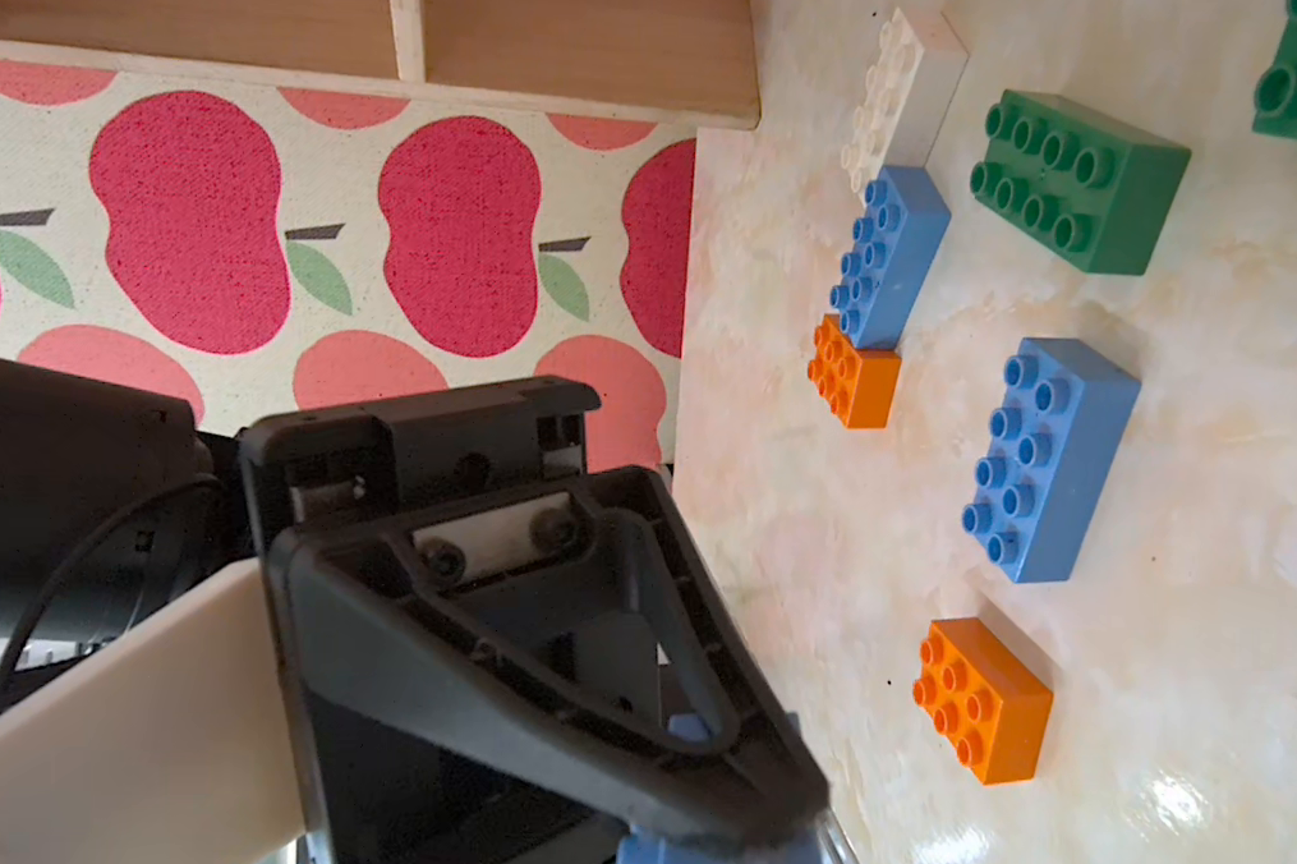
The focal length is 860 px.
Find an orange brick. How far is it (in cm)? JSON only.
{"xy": [980, 698], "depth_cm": 27.5}
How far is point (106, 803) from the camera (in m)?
0.12
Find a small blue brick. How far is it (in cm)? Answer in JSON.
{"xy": [1057, 426], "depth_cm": 24.1}
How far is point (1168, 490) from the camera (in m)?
0.23
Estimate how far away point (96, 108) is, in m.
0.65
